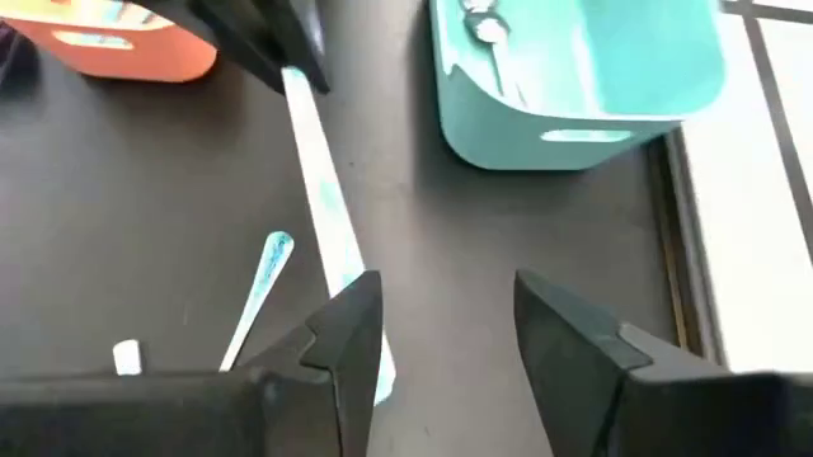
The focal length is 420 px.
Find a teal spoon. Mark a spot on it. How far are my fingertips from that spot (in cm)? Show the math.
Where the fingertips would meet: pixel (446, 296), depth ≈ 10.9 cm
Teal spoon: pixel (261, 286), depth ≈ 31.2 cm
Ahead = object depth - fingertip depth = 31.2 - 10.9 = 20.3 cm
Right of the fingertips ≈ -11.9 cm
Down from the fingertips ≈ 2.7 cm
Straight-line distance = √(ahead² + right² + down²) = √(20.3² + (-11.9)² + 2.7²) = 23.7 cm
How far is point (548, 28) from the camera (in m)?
0.410
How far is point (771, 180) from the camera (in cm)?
39.5
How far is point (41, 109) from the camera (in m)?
0.333
